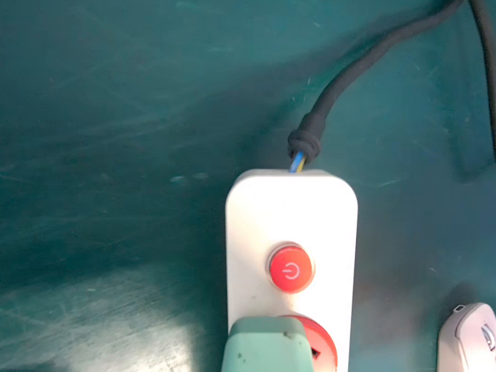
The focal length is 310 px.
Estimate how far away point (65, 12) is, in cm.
9.2
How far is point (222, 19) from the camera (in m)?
0.12
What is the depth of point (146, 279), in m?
0.12
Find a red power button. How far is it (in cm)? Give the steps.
Position in the image: (292, 263)
Edges: (283, 247), (298, 291)
Span in the image = sqrt((298 - 283)**2 + (291 - 247)**2) = 46 px
Physical span ~ 1.5 cm
Depth = focal length * physical span / span in the image = 310 * 1.5 / 46 = 10.1 cm
